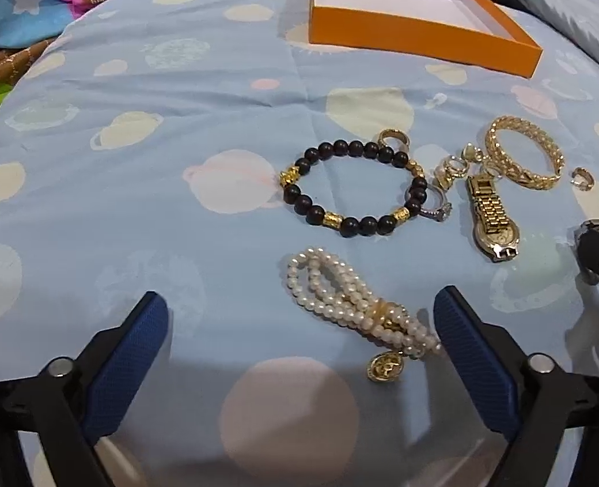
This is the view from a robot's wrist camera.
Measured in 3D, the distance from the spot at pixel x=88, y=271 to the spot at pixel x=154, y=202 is 46mm.
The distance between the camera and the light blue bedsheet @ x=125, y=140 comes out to 179mm.
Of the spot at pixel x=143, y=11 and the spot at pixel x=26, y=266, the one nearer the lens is the spot at pixel x=26, y=266.
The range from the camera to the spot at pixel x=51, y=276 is 132mm.
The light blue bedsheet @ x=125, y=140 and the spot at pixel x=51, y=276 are 90mm apart.
